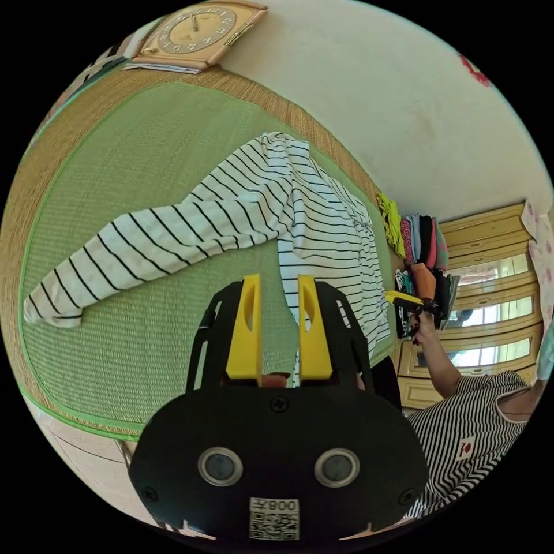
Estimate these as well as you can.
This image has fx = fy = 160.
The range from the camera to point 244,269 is 27.1 cm.
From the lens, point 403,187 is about 89.1 cm away.
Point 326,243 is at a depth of 41.3 cm.
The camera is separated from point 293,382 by 28.1 cm.
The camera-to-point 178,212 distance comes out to 19.7 cm.
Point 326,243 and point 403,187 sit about 114.0 cm from each other.
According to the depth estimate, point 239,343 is 7.4 cm from the camera.
